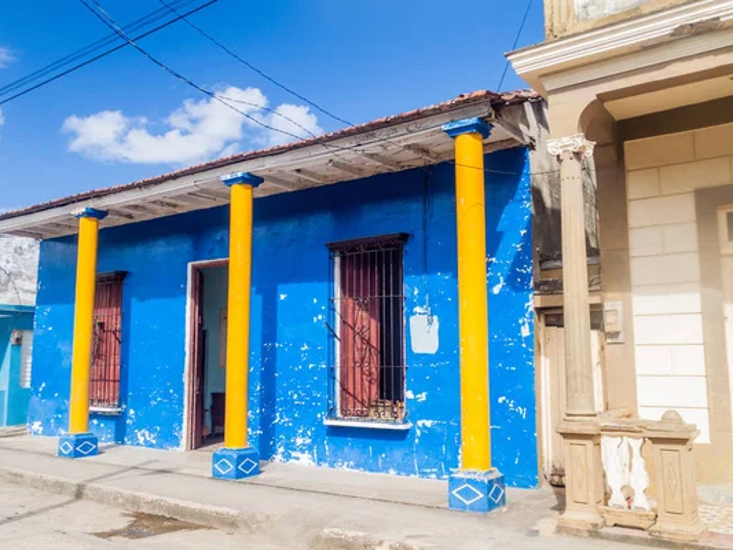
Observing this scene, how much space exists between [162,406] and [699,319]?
23.5 feet

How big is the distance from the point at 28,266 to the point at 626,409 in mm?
16699

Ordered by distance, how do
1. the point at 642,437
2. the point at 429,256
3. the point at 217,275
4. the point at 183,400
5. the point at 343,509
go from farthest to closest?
the point at 217,275, the point at 183,400, the point at 429,256, the point at 343,509, the point at 642,437

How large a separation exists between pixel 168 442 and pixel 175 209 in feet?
11.0

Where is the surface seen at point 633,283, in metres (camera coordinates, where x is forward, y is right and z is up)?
(6.60, 2.48, -0.08)

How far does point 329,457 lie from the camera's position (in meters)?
8.38

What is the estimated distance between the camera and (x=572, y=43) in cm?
570

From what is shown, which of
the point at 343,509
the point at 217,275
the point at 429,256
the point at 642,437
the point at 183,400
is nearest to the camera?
the point at 642,437

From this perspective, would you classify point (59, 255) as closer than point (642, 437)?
No

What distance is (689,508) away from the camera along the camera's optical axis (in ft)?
15.9

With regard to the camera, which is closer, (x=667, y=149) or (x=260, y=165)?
(x=667, y=149)

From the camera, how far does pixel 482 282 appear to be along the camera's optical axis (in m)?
6.34

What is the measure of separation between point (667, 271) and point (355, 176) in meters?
3.71

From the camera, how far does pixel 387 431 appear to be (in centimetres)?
788

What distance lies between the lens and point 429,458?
7573 mm

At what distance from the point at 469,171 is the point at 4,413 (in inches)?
464

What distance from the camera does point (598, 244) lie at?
684cm

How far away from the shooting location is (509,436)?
7079mm

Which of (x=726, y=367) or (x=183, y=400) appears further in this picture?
(x=183, y=400)

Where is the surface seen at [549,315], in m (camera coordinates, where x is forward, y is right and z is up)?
(7.20, 1.86, -0.41)

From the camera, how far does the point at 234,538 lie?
5.93m

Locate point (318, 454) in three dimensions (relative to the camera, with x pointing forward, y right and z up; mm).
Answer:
(8483, -580, -2159)

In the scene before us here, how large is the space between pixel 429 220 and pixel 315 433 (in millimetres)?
2915
